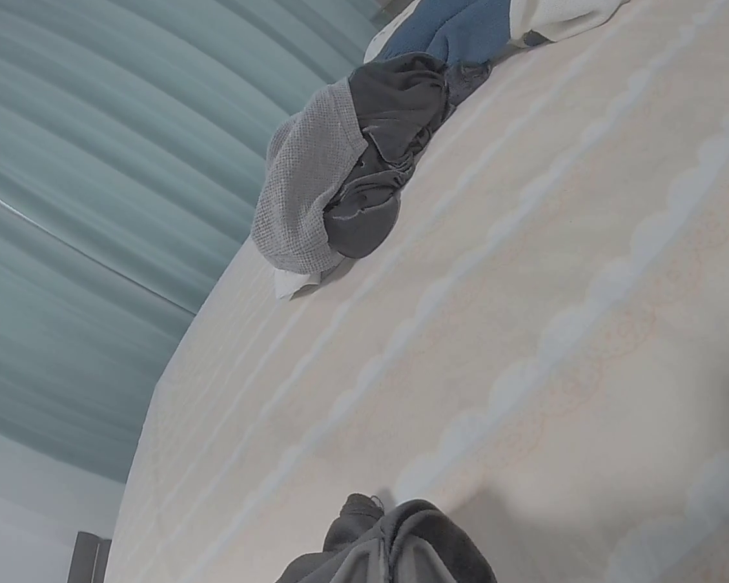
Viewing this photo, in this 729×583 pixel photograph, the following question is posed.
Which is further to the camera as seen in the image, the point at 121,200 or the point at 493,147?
the point at 121,200

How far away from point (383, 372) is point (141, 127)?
157.0 centimetres

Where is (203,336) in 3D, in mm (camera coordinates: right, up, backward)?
(-407, -101, -799)

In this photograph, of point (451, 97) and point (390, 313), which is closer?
point (390, 313)

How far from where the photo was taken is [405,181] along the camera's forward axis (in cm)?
32.0

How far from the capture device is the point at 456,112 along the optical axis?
0.34 meters

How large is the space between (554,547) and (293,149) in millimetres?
319

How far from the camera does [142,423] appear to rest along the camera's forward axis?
5.699ft

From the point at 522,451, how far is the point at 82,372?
2.19 m

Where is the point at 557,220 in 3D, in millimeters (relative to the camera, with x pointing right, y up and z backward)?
(93, 38, -152)

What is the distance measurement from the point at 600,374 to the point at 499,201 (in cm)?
12.9

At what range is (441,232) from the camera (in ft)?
0.73

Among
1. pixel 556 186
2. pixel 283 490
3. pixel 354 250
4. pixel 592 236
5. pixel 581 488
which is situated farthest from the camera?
pixel 354 250

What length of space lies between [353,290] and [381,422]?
13.0cm

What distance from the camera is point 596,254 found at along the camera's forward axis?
0.409 feet

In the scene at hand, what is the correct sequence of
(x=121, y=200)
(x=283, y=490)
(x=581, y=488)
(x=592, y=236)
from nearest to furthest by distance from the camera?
(x=581, y=488)
(x=592, y=236)
(x=283, y=490)
(x=121, y=200)

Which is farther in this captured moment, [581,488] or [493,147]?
[493,147]

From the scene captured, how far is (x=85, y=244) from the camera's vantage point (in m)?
1.31

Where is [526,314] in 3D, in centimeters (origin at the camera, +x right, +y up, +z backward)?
(7.0, -0.8, -13.5)

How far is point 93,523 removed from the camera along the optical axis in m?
1.51

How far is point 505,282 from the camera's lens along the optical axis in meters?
0.15

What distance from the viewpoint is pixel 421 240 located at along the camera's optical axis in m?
0.24
